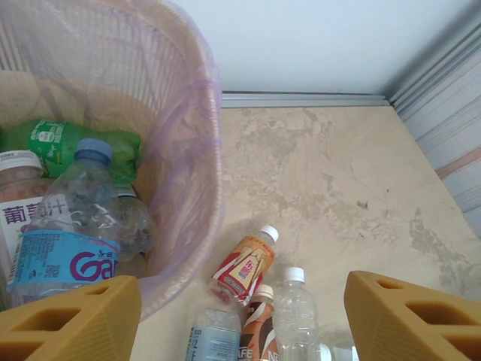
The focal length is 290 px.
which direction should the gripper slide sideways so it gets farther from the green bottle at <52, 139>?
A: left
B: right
B
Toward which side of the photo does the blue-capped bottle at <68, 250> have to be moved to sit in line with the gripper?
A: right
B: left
A
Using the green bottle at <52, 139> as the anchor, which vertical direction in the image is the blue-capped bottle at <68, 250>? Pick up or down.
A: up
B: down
B
